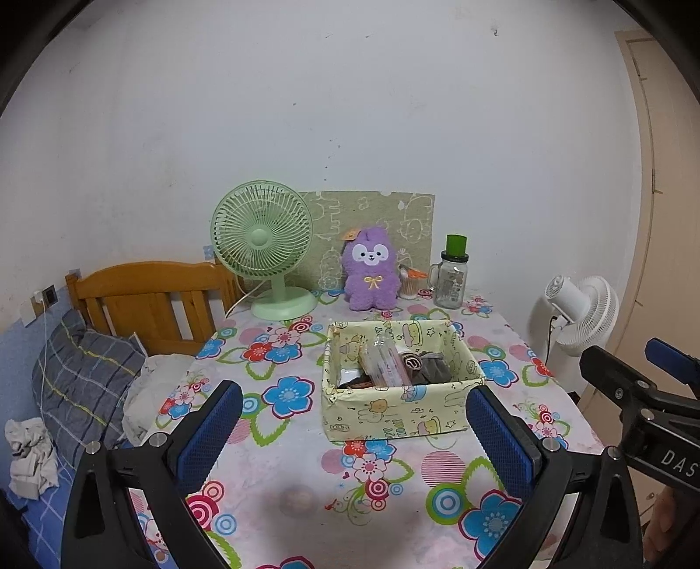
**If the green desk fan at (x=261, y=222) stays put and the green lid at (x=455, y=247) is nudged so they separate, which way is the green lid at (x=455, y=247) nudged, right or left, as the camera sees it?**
Right

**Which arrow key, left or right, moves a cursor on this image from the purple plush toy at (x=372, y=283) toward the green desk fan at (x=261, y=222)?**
Left

